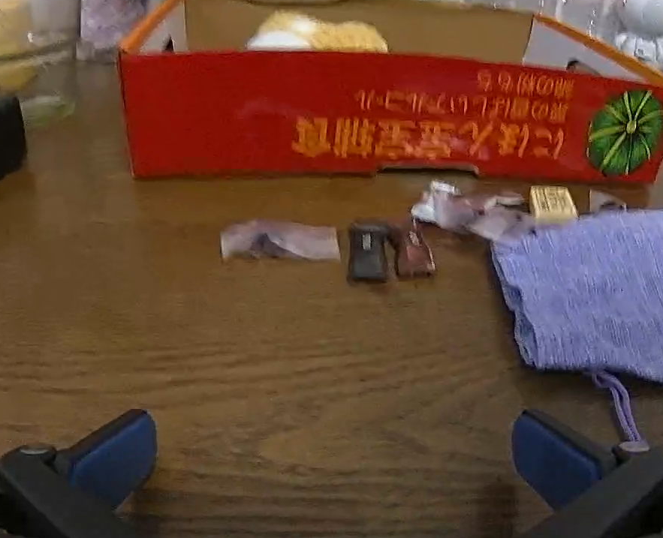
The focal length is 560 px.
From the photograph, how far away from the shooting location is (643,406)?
0.581ft

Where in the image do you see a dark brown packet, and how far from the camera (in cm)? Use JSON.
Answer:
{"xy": [368, 251], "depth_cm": 23.8}

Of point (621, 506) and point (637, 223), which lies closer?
point (621, 506)

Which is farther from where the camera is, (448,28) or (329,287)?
(448,28)

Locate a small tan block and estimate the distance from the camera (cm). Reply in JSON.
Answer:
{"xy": [552, 202], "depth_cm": 26.9}

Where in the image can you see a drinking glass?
[28,47]

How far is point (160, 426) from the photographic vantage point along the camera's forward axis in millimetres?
163

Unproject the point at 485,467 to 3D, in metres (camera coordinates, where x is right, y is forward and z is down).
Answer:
(0.046, 0.157, 0.060)

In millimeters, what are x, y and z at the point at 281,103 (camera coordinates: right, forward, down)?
(-25, 273, -83)

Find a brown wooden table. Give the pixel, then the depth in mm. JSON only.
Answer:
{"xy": [55, 344], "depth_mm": 187}

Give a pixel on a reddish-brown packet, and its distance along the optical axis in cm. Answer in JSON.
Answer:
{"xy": [417, 253], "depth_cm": 24.0}

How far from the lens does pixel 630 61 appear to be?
0.341m

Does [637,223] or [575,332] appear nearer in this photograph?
[575,332]

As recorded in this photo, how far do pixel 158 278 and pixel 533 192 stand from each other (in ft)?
0.635

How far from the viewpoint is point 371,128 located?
11.29 inches

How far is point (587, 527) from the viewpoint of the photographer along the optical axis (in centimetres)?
6.7

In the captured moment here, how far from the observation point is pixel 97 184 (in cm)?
28.6

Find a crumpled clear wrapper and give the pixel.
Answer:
(280, 244)

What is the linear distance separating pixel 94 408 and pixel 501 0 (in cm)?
64.4

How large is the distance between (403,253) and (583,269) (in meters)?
0.078

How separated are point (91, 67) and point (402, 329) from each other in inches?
17.33

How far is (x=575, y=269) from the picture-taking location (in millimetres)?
221

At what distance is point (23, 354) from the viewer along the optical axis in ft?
0.594
